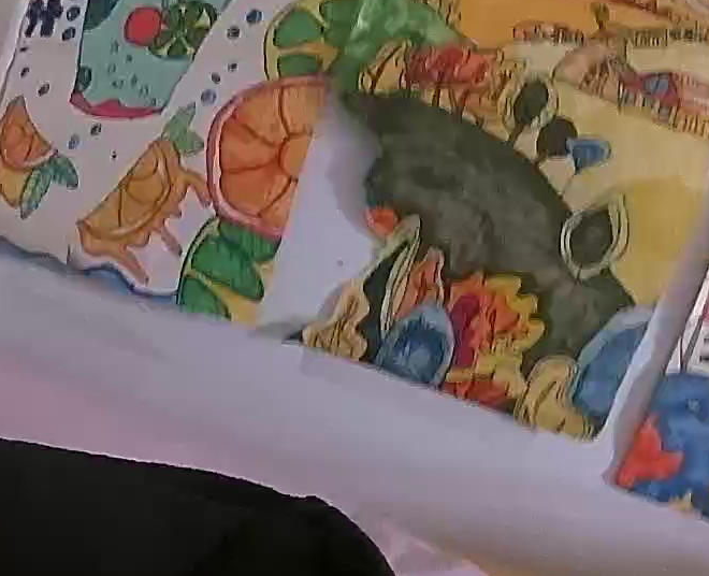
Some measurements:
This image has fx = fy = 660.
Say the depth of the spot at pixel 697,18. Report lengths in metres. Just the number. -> 0.392
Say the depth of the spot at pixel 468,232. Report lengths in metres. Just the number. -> 0.437
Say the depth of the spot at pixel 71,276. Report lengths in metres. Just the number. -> 0.483
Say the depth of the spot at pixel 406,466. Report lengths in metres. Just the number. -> 0.466
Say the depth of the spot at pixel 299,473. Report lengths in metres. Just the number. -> 0.478
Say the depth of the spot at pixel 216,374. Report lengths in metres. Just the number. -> 0.479
